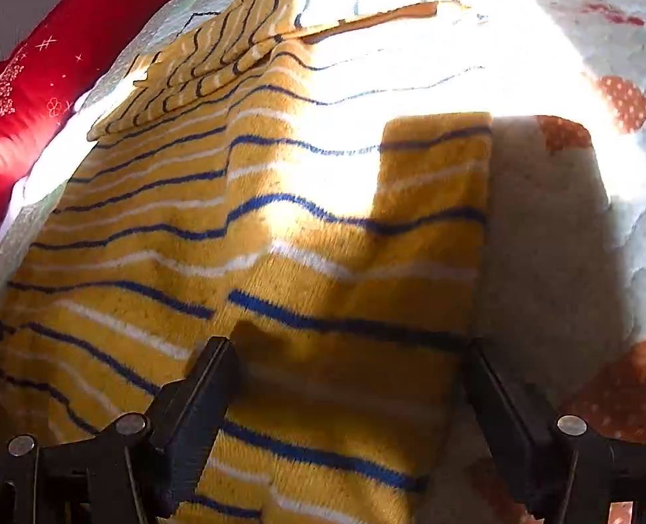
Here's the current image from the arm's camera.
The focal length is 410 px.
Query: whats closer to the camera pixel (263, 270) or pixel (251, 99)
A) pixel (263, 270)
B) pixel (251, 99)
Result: A)
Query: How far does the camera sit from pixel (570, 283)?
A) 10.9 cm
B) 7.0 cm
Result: A)
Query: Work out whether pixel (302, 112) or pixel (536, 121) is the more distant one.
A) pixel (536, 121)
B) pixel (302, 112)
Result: B)
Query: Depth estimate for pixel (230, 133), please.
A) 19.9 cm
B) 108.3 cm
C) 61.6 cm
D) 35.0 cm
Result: A)
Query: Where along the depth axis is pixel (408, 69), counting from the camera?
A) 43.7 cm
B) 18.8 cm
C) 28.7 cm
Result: B)
